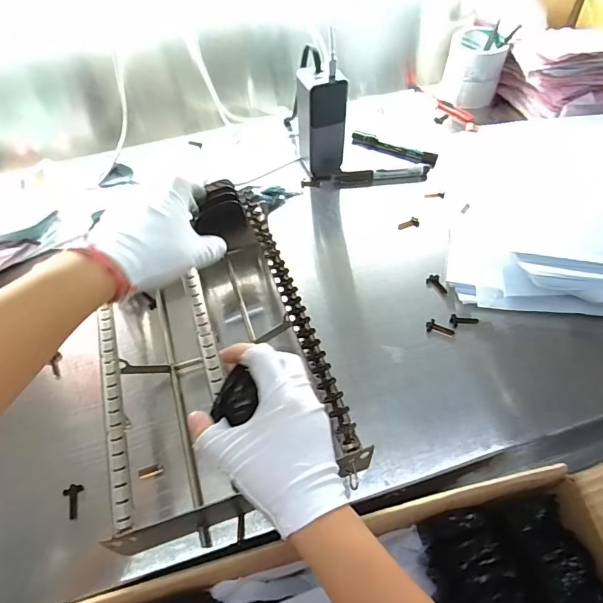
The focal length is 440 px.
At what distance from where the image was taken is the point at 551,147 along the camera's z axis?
61.5 centimetres

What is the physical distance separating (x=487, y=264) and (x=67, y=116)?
0.681 meters

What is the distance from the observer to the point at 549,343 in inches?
18.90

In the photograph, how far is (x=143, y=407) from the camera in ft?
1.518

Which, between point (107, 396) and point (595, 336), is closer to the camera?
point (107, 396)

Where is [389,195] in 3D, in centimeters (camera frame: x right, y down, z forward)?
(12.9, -15.6, 64.8)

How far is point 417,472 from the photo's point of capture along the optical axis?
388mm

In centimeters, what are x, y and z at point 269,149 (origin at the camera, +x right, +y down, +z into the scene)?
(-5.2, -25.0, 72.2)

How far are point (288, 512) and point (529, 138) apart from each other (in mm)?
613

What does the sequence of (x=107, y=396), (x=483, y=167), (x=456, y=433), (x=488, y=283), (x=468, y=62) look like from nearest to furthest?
(x=107, y=396) → (x=456, y=433) → (x=488, y=283) → (x=483, y=167) → (x=468, y=62)

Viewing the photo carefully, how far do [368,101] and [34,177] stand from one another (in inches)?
20.98

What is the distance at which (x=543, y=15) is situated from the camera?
0.775 metres

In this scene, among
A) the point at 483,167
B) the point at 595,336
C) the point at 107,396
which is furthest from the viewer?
the point at 483,167

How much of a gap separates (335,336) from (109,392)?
443mm

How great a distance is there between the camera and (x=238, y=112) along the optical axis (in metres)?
0.752

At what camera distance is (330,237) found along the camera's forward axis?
728 millimetres

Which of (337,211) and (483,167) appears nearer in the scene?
(483,167)

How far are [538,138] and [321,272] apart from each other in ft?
1.230

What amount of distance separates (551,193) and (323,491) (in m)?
0.492

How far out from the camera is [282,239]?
761mm

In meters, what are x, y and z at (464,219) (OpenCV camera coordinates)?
(0.210, -0.106, 0.568)

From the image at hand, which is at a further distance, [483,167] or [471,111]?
[471,111]

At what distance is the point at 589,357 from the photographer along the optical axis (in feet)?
1.549
